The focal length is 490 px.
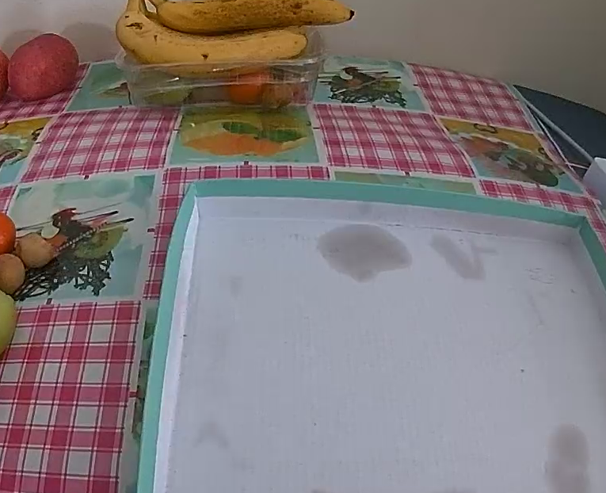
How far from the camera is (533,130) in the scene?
1.596ft

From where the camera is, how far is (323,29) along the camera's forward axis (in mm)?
532

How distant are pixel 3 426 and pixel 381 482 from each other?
0.653ft

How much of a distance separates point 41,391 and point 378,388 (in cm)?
18.2

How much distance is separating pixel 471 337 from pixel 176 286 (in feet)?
0.562

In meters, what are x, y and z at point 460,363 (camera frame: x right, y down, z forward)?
(0.090, 0.062, 0.260)

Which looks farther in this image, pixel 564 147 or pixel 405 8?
pixel 405 8

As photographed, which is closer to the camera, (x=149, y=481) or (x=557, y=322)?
(x=149, y=481)

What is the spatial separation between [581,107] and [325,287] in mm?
524

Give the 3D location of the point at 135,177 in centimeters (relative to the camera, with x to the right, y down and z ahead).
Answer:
(-12.3, -5.6, 35.1)

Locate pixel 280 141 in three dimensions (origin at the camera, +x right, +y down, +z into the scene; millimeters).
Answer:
(-17, -86, 392)

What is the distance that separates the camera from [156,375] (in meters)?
0.211

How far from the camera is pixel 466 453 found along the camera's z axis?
0.221 meters

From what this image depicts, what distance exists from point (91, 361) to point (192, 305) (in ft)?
0.214

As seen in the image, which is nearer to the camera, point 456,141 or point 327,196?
point 327,196

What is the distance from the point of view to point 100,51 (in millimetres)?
524

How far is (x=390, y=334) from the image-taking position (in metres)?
0.269

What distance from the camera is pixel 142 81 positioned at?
0.398 m

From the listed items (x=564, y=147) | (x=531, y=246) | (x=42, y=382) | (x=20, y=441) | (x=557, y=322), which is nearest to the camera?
(x=20, y=441)

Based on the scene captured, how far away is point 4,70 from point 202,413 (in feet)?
1.507

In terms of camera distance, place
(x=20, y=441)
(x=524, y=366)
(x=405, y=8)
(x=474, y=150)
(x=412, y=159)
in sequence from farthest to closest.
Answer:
1. (x=405, y=8)
2. (x=474, y=150)
3. (x=412, y=159)
4. (x=524, y=366)
5. (x=20, y=441)

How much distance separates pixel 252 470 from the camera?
206 millimetres

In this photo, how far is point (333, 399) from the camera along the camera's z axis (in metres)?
0.237
